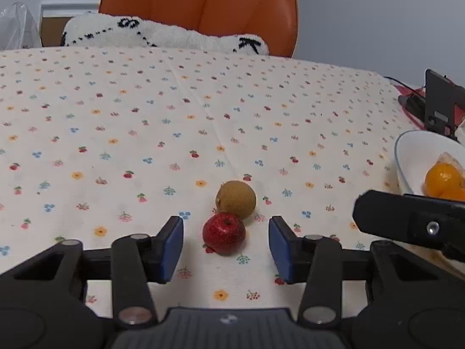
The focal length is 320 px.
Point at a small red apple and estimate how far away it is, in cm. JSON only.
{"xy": [225, 229], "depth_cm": 17.3}
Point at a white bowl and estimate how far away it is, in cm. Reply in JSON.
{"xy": [417, 149], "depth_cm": 28.3}
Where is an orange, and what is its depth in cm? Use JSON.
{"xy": [443, 178], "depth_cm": 23.6}
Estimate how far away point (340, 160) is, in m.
0.286
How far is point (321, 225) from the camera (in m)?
0.214
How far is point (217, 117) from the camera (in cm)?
29.8
